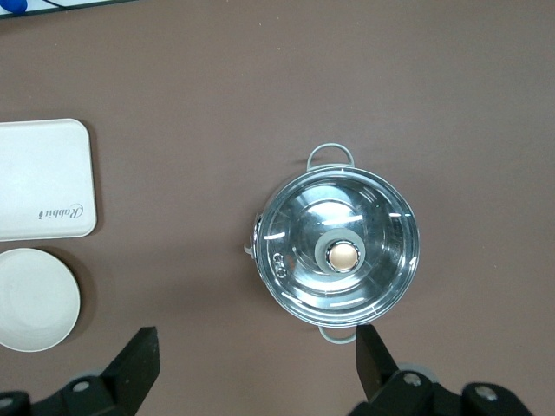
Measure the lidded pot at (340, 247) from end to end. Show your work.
Physical size: about 24.5 cm
Edge pixels: (277, 192), (397, 301)
Size in pixels = sqrt((397 - 277)^2 + (301 - 192)^2) = 162 px
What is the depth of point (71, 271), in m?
0.643
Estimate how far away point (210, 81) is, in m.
0.611
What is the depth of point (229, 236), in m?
0.631
